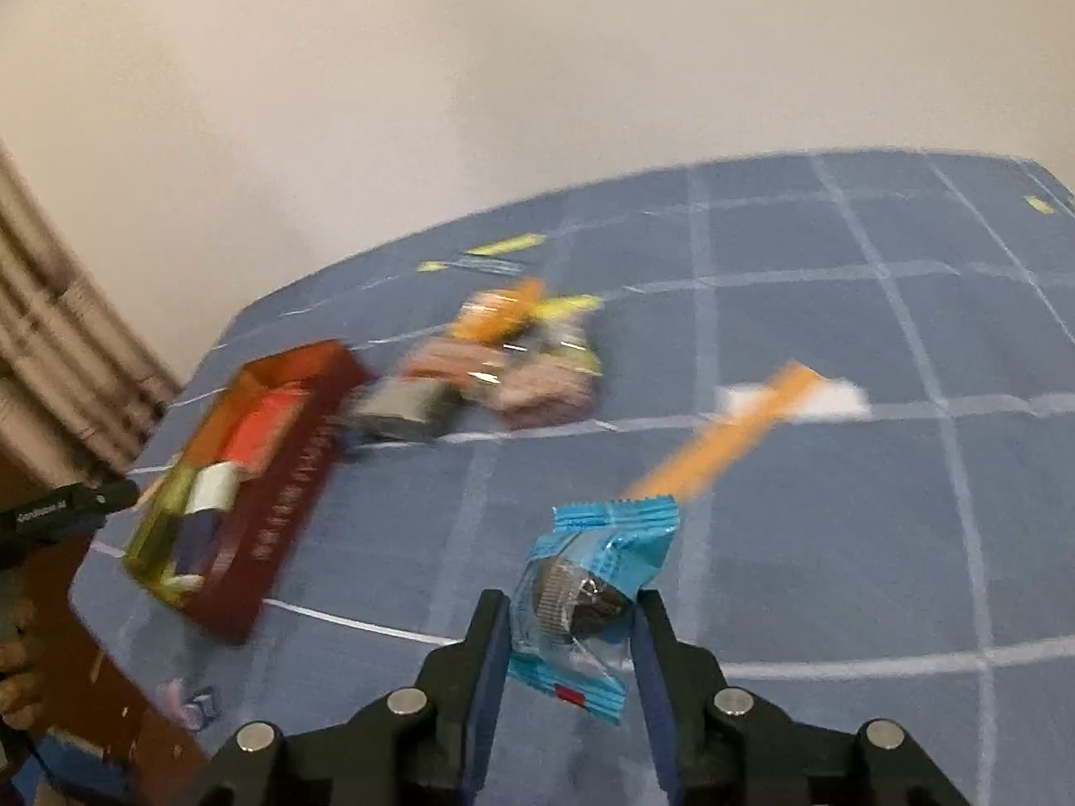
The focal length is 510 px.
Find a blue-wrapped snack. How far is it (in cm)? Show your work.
Pixel: (602, 552)
Edge pixels: (555, 695), (613, 501)
Span in pixels = √((613 - 555)² + (695 - 501)²) = 202 px
Physical span ≈ 4.9 cm
Distance from the camera = focal length · physical span / span in pixels = 510 · 4.9 / 202 = 12.4 cm
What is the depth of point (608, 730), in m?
0.176
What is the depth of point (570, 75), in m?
0.404
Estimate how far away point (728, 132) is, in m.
0.419
